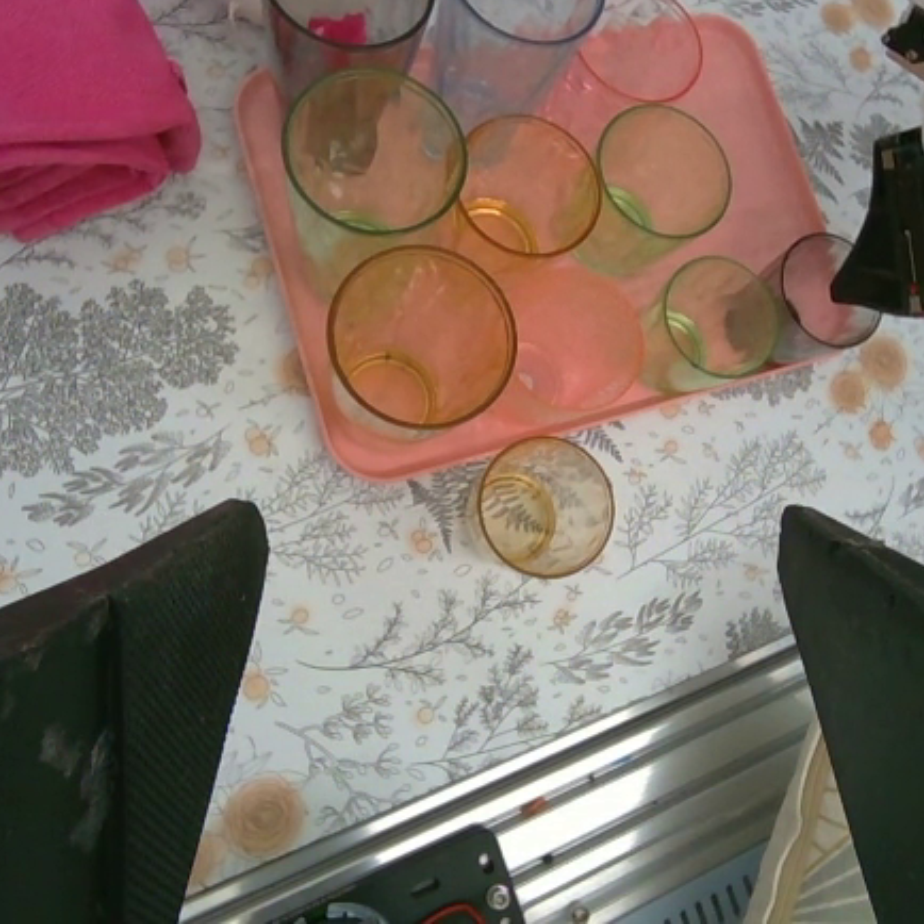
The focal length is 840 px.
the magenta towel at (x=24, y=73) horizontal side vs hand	left
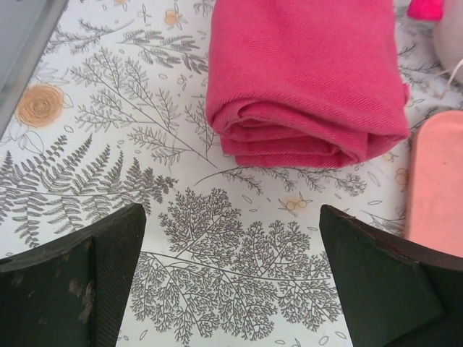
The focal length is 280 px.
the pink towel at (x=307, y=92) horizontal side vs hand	right
